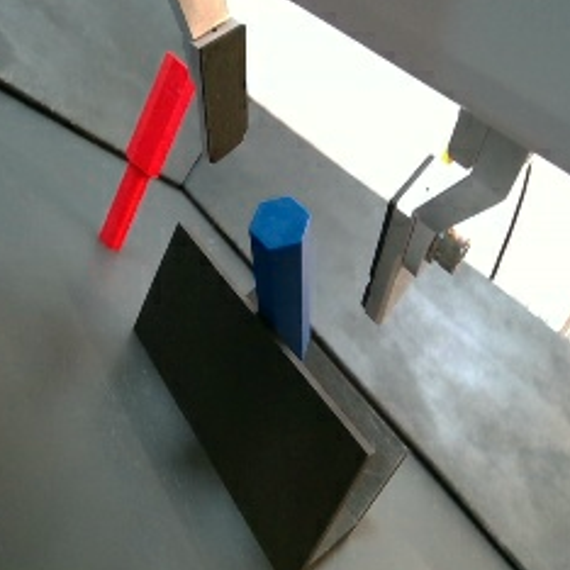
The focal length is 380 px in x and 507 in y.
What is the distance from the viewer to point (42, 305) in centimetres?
15.9

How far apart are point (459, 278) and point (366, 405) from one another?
0.915 ft

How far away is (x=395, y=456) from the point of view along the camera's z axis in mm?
196

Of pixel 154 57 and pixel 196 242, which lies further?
pixel 154 57

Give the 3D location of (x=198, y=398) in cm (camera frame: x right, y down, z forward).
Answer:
(-3.8, 3.7, 16.6)

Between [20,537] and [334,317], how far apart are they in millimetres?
343

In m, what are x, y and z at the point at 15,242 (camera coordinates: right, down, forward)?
(-0.132, -0.016, 0.180)

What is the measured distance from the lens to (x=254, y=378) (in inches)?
6.01

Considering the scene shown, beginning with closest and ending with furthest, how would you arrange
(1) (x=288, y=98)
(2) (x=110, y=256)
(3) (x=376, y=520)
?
1. (3) (x=376, y=520)
2. (2) (x=110, y=256)
3. (1) (x=288, y=98)

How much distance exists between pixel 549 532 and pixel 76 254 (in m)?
0.37

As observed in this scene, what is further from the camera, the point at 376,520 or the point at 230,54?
the point at 376,520

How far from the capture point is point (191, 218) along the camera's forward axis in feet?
1.50

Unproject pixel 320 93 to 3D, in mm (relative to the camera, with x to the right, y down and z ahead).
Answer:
(69, -283, 756)

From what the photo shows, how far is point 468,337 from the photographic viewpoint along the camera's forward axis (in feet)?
1.30

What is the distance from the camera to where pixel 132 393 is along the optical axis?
0.16 m

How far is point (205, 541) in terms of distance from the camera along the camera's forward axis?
0.13 metres

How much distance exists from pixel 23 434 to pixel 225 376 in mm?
73

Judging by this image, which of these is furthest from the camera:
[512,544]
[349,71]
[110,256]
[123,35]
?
[349,71]

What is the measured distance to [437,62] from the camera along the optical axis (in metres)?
0.07

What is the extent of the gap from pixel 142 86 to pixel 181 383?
394mm

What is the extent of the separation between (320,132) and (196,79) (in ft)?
2.22

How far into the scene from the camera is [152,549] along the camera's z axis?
0.366 feet

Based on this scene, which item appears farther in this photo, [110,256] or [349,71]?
[349,71]
